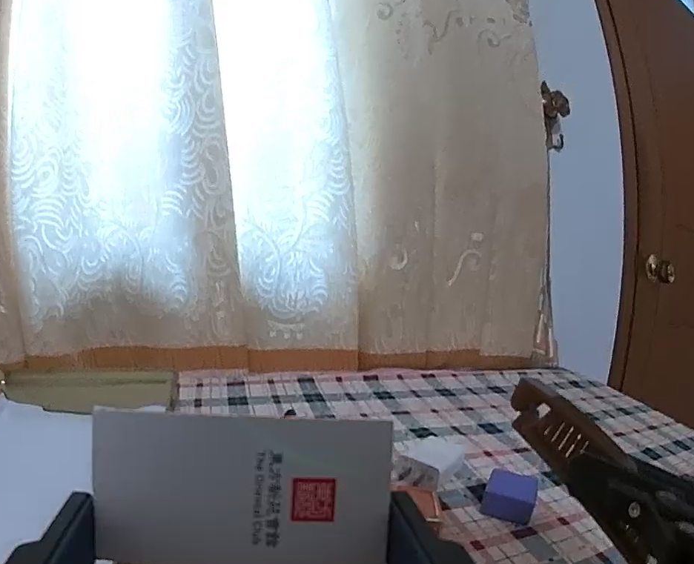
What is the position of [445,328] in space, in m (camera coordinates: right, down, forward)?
(0.140, 0.061, 0.633)

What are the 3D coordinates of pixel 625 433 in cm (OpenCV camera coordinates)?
(34.0, 15.0, 44.3)

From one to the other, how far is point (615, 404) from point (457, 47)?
52.6cm

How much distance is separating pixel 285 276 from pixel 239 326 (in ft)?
0.27

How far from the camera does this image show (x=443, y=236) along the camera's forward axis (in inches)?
23.78

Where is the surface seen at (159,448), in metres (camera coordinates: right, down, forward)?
(-0.044, 0.039, 0.095)

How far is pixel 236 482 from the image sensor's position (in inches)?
3.81

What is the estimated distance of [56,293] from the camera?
1.474 ft

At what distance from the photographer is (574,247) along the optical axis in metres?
0.78

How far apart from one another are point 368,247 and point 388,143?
0.14 metres

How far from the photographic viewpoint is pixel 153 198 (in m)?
0.49

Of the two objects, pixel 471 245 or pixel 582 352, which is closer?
pixel 471 245

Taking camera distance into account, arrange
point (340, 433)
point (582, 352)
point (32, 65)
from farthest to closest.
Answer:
point (582, 352) > point (32, 65) > point (340, 433)

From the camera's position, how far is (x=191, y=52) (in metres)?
0.45

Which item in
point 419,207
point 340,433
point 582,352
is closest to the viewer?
point 340,433

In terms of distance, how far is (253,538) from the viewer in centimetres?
9.3

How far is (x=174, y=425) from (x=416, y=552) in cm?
6.4

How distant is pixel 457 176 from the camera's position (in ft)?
1.95

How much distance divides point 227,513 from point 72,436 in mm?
308

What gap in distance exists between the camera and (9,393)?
33.4 centimetres

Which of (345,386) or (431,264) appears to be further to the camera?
(431,264)

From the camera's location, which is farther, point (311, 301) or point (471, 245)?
point (471, 245)

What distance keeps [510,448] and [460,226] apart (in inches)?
12.36
